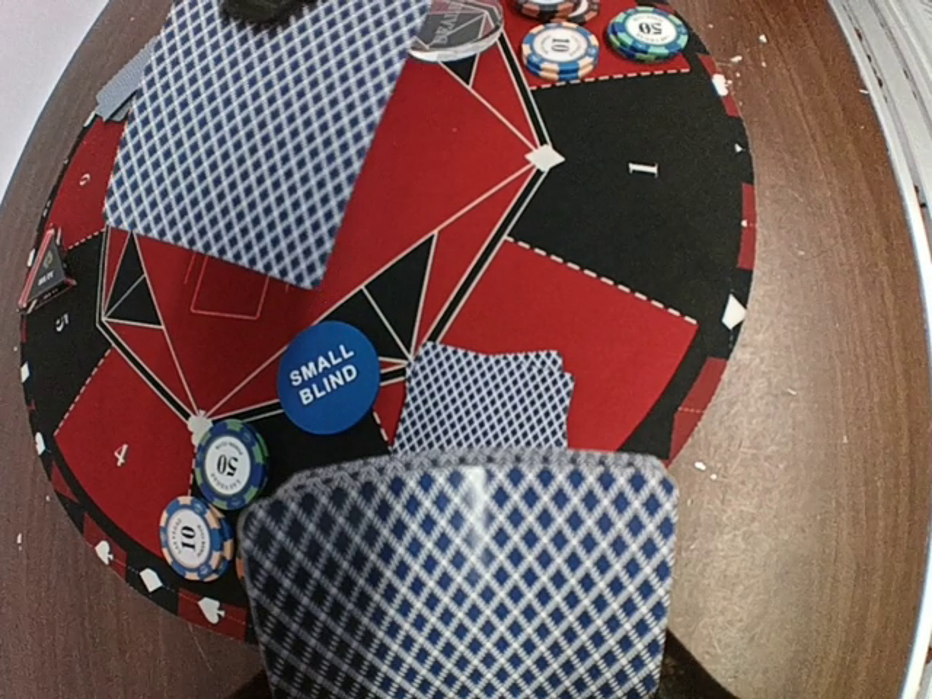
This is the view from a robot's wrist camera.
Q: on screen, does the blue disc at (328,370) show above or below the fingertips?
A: Above
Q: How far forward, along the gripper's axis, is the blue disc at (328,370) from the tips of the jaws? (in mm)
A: 117 mm
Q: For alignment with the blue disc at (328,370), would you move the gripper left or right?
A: Left
